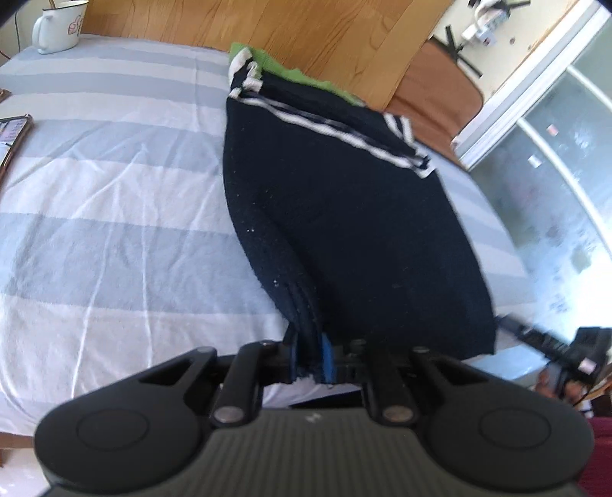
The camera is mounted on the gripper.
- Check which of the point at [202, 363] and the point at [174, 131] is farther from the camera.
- It would be the point at [174, 131].
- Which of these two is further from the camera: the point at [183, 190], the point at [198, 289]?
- The point at [183, 190] is further.
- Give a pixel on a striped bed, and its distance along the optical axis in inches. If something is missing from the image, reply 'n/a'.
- [114, 213], 6.4 in
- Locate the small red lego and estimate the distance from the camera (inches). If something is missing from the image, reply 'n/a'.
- n/a
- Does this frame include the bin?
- no
